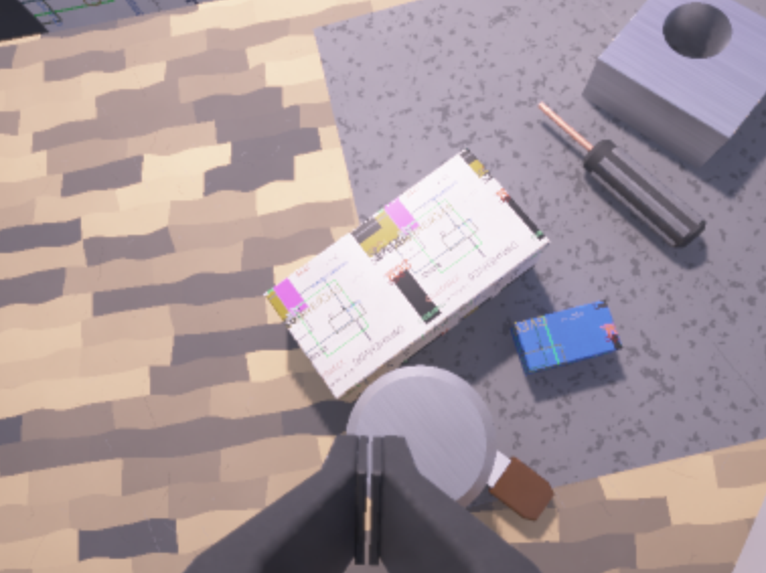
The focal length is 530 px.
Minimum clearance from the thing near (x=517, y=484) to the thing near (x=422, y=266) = 0.072 m
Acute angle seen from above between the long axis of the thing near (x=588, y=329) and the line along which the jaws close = 16 degrees
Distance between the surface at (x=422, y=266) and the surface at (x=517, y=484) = 0.129 m
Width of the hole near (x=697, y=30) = 0.039 m
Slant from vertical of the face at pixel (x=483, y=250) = 90 degrees
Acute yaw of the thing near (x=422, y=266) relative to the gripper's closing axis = 38 degrees
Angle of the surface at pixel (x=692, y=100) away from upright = 89 degrees
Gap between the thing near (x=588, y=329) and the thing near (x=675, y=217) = 0.055 m
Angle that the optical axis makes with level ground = 74 degrees
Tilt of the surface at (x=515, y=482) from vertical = 89 degrees
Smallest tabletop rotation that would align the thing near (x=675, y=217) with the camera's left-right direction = 48 degrees
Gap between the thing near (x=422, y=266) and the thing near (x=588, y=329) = 0.022 m
